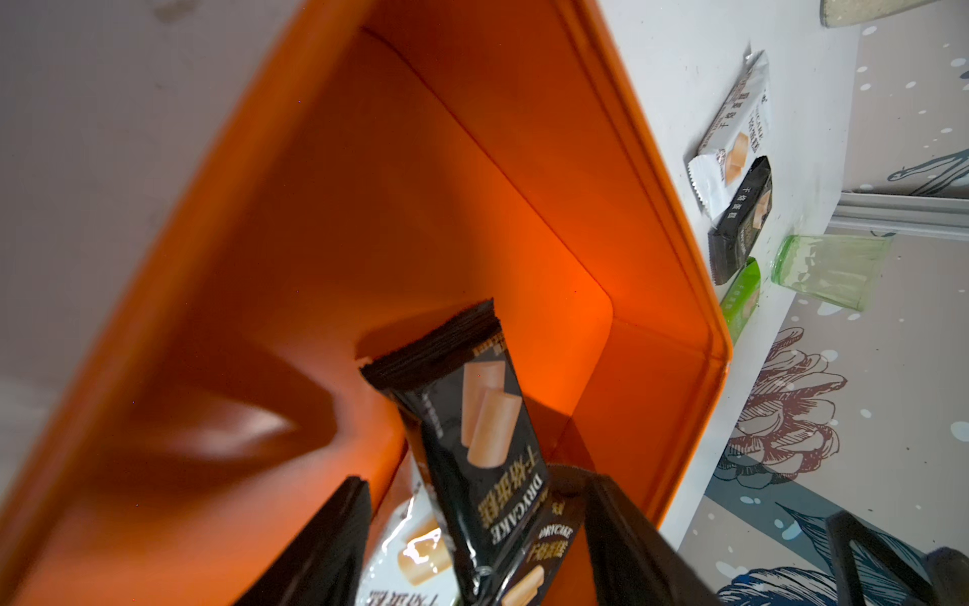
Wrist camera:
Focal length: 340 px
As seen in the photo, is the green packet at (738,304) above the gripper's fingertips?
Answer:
yes
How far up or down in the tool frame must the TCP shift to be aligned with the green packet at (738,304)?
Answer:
5.4cm down
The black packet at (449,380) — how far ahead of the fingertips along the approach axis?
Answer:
2.0cm
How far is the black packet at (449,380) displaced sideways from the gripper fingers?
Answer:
0.9cm left
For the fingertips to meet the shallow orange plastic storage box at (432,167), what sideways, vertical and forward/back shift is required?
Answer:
1.4cm left, then 7.4cm up, then 4.5cm forward
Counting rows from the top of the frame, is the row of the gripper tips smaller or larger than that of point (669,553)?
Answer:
smaller
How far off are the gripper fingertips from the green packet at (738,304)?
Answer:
31.3cm
